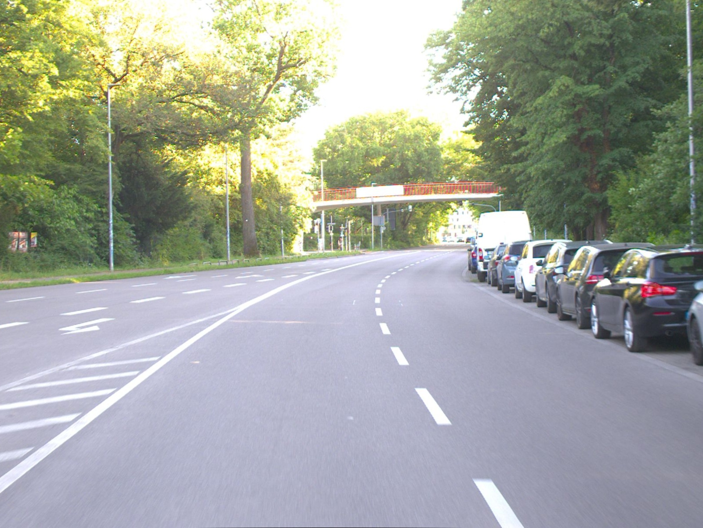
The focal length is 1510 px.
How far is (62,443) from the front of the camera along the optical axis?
1173 centimetres

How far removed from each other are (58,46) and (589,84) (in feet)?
66.1

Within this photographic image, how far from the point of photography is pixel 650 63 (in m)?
59.0

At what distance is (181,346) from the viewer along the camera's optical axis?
2202 cm

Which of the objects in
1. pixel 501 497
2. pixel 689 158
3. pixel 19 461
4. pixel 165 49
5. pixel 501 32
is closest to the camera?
pixel 501 497

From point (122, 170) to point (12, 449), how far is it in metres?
61.4

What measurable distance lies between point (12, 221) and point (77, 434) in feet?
153

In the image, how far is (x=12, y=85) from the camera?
187 feet

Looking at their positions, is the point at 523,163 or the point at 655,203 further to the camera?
the point at 523,163

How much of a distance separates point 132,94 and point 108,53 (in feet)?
10.7

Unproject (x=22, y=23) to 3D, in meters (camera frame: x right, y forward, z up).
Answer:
(-12.65, 57.64, 9.19)

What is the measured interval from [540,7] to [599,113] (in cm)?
481

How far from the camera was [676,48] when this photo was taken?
6661 cm

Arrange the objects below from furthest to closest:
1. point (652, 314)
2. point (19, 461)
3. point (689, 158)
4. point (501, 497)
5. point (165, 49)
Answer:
point (165, 49)
point (689, 158)
point (652, 314)
point (19, 461)
point (501, 497)

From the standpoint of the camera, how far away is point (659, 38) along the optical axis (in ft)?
195

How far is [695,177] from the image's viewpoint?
41709mm

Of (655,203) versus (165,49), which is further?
(165,49)

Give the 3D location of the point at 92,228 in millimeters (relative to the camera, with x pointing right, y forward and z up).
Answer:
(-11828, 68586, 1631)

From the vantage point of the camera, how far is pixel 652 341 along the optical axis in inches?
807

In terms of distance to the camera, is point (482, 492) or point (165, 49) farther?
point (165, 49)

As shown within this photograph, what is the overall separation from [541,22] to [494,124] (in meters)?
12.4

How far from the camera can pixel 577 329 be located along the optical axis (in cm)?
2620

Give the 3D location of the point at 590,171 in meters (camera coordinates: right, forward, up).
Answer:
(9.13, 57.80, 3.51)
